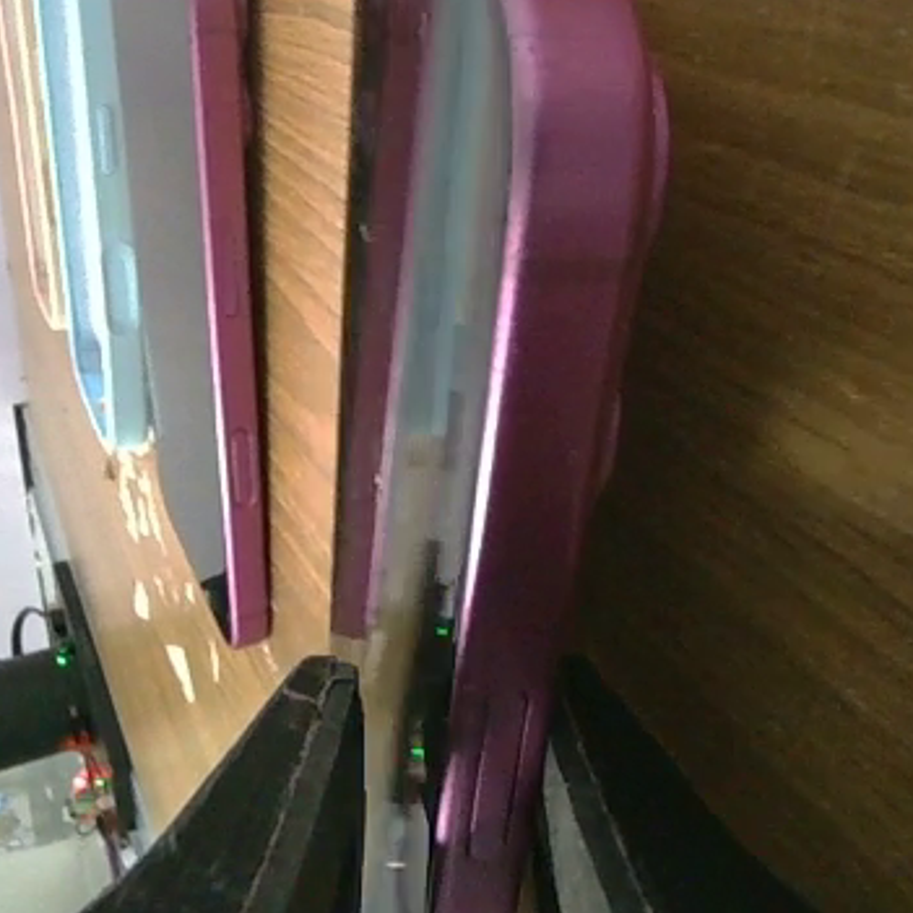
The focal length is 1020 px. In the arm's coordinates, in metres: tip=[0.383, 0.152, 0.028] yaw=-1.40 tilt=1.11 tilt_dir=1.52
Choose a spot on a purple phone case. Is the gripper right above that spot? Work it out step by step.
Purple phone case: pixel (586, 97)
Where the gripper would land: (596, 663)
Error right in the image ≈ 0.027 m
Error up in the image ≈ 0.055 m
Image right, in the arm's axes = (cos(yaw), sin(yaw)) = (cos(-1.40), sin(-1.40)) = (0.170, -0.985)
Image up, in the arm's axes = (-sin(yaw), cos(yaw)) = (0.985, 0.170)
Move = error right · image right + error up · image up = 0.027 · (0.170, -0.985) + 0.055 · (0.985, 0.170) = (0.059, -0.017) m
Target = tip + move = (0.383, 0.152) + (0.059, -0.017) = (0.442, 0.135) m
Distance to move = √(0.059² + (-0.017)²) = 0.061 m
Lined up (within 0.02 m)? 0.061 ≥ 0.02, so no
